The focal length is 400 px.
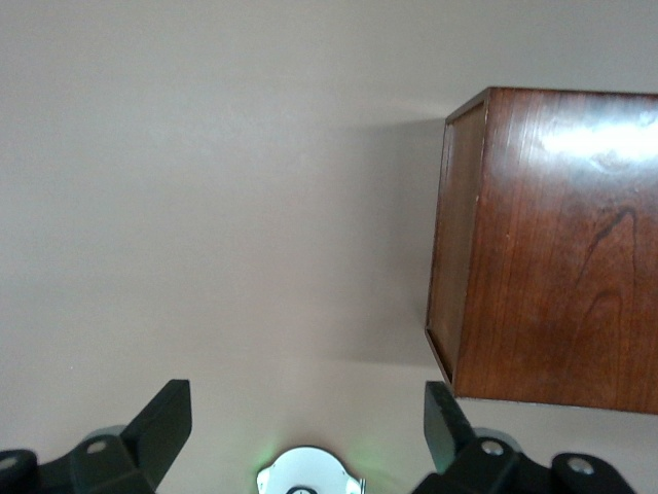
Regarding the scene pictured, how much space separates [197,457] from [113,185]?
20.24 inches

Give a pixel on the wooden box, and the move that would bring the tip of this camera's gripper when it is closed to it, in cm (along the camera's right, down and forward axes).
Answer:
(550, 248), offset (24.2, -6.5, 25.7)

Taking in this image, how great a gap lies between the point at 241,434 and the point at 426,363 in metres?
0.36

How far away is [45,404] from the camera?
742 millimetres

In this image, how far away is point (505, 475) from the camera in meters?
0.10

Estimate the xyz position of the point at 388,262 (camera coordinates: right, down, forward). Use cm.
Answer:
(9.1, 1.9, 65.0)

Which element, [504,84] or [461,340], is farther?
[504,84]

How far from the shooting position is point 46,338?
28.30 inches

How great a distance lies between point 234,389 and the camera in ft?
2.33

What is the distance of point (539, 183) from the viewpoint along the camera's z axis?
411 millimetres

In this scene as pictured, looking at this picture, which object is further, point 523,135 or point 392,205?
point 392,205

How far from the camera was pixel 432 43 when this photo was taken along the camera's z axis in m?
0.59

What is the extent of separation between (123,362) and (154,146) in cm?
38.9

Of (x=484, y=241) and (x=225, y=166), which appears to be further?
(x=225, y=166)

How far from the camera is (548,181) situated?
0.41 meters

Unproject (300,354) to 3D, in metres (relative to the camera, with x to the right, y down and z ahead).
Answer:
(-0.055, 0.178, 0.690)

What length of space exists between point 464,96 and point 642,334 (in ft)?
1.28

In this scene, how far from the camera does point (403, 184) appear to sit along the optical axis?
62.7 cm
